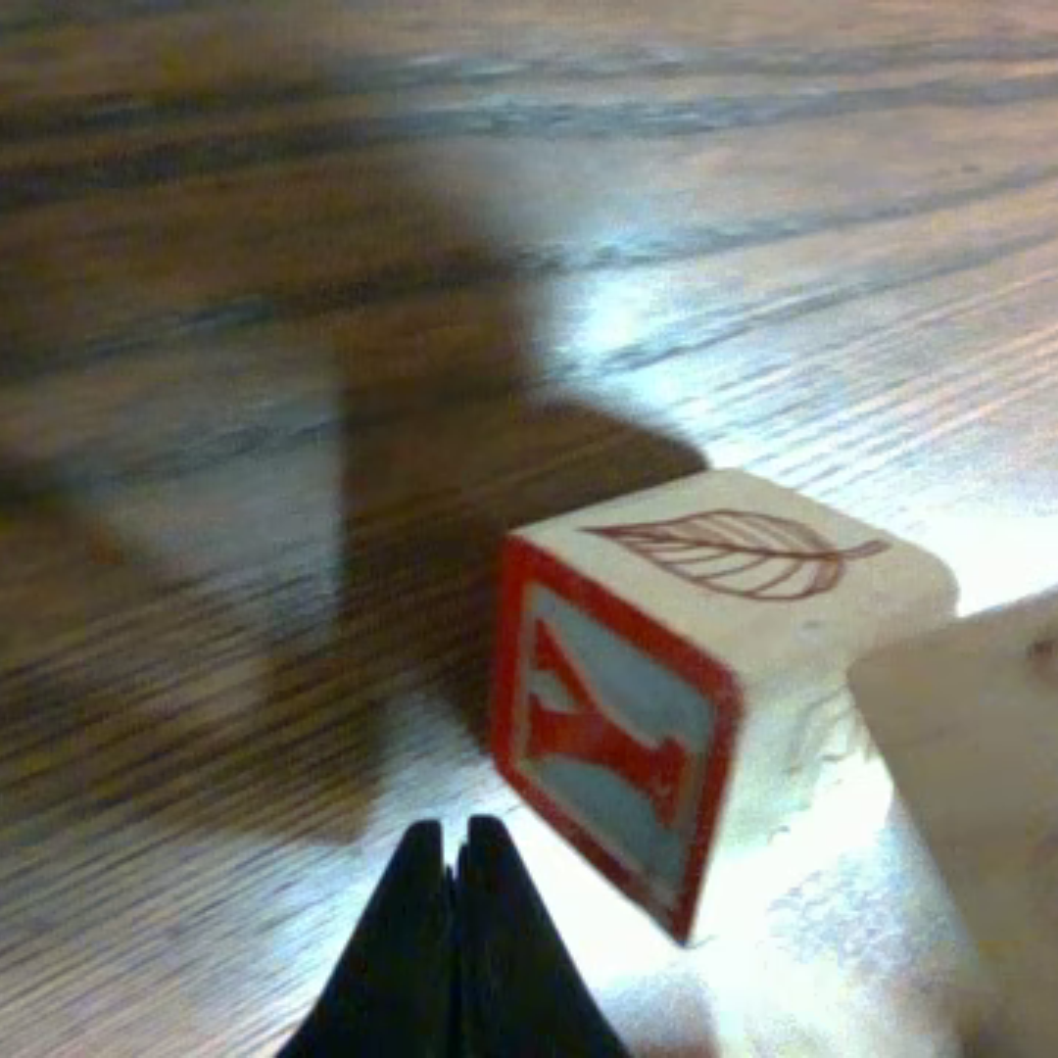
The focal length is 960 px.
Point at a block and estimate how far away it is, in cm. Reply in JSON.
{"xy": [700, 598], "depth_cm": 8.0}
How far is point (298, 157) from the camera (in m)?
0.064
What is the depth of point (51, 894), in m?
0.077
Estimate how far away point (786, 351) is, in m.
0.104
